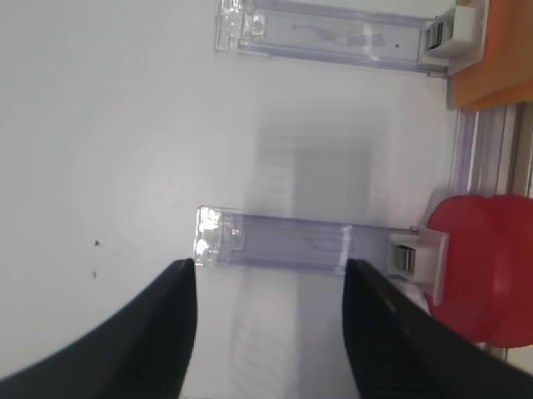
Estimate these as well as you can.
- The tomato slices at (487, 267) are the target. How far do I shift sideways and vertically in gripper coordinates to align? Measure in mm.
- 105 mm right, then 40 mm down
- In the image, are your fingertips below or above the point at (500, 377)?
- Above
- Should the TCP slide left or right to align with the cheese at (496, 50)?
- Right
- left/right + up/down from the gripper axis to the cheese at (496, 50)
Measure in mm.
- 122 mm right, then 55 mm up
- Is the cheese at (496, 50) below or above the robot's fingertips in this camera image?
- Above
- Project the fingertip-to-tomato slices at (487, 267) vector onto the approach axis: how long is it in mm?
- 65 mm
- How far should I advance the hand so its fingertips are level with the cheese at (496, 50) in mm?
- 125 mm
